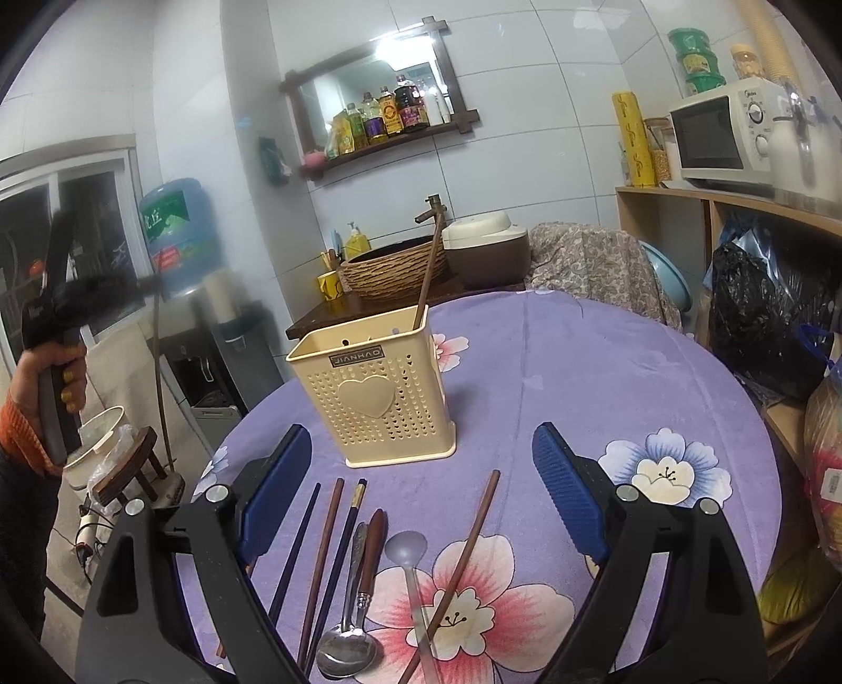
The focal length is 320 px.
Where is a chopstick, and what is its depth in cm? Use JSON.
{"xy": [440, 613], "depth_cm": 17.6}
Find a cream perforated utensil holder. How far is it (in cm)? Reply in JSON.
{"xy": [369, 373], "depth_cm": 29.9}
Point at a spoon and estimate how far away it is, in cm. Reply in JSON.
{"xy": [404, 549], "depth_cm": 24.0}
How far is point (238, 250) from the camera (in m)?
1.02
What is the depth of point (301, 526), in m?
0.28
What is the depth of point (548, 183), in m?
1.10
